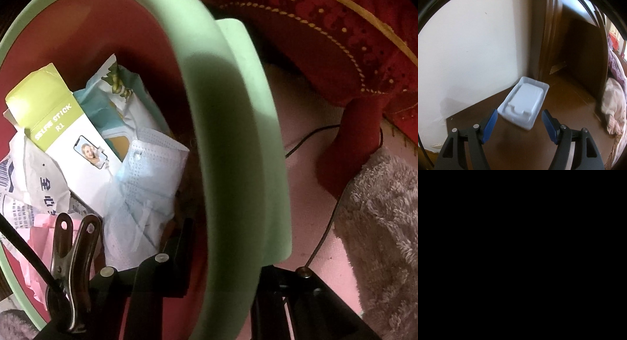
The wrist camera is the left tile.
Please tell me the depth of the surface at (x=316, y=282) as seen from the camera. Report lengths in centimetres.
around 5.9 centimetres
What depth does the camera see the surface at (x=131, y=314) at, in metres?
around 0.044 metres
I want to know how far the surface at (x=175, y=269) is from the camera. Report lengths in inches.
around 3.0 inches
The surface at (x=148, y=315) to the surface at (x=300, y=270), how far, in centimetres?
around 6.9 centimetres
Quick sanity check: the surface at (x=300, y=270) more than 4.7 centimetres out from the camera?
yes
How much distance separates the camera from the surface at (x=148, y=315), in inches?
around 1.8 inches
